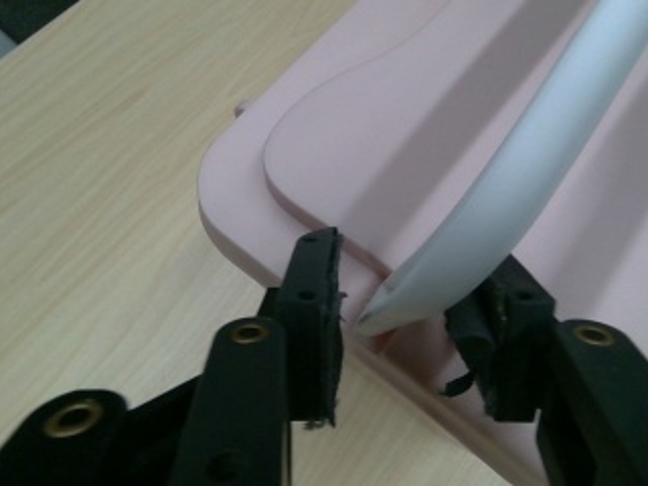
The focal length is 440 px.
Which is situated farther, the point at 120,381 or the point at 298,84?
the point at 120,381

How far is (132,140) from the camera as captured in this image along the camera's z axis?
0.327 metres

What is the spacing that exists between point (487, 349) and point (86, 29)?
416mm

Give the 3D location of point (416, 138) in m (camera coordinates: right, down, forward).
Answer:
(0.025, -0.028, 0.118)

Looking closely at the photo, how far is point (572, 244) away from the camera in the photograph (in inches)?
4.13

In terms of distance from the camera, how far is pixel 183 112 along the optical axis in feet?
1.087

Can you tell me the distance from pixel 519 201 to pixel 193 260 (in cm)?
25.4

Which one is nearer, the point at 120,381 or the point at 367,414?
the point at 367,414

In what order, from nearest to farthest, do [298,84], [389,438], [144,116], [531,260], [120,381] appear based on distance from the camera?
[531,260] < [298,84] < [389,438] < [120,381] < [144,116]

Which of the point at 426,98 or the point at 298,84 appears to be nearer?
the point at 426,98

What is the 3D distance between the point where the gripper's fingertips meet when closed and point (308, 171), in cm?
3.4

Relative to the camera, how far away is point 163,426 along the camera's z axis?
0.066 metres

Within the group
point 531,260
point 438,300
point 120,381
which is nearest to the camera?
point 438,300

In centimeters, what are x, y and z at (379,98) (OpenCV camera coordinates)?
(1.6, -4.2, 12.7)

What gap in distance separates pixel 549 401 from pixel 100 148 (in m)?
0.337

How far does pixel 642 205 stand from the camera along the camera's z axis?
115mm

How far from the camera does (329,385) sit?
0.079 meters

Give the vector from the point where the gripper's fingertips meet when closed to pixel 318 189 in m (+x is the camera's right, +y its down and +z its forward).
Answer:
(-0.019, -0.021, 0.000)

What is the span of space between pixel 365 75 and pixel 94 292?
23.6 centimetres

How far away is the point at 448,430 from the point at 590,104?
74 mm

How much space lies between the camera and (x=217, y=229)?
12.7 cm

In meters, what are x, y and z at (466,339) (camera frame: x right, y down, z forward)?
(0.026, 0.018, 0.078)

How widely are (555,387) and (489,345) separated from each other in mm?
13

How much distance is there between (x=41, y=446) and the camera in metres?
0.055

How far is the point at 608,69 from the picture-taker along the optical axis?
6.1cm

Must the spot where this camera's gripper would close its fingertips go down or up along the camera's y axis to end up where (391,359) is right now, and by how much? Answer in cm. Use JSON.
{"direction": "down", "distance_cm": 1.8}

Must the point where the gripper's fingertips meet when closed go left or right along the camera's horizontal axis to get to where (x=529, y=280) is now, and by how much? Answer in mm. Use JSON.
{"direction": "right", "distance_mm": 20}
